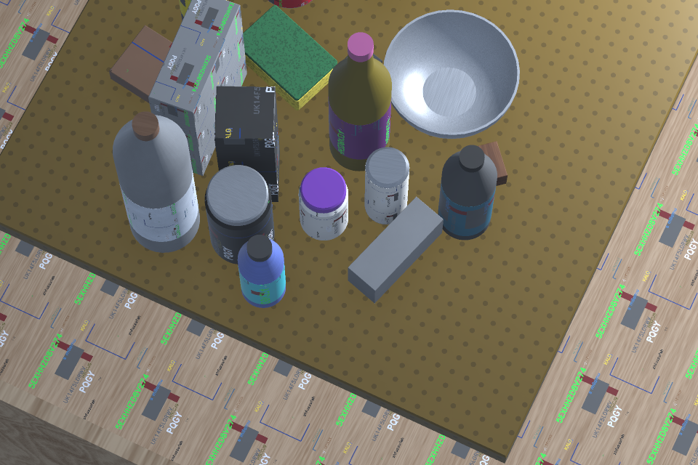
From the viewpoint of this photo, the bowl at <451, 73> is 3.1 metres away.
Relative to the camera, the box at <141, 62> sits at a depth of 3.1 metres.
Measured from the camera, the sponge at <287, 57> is 3.0 metres away.
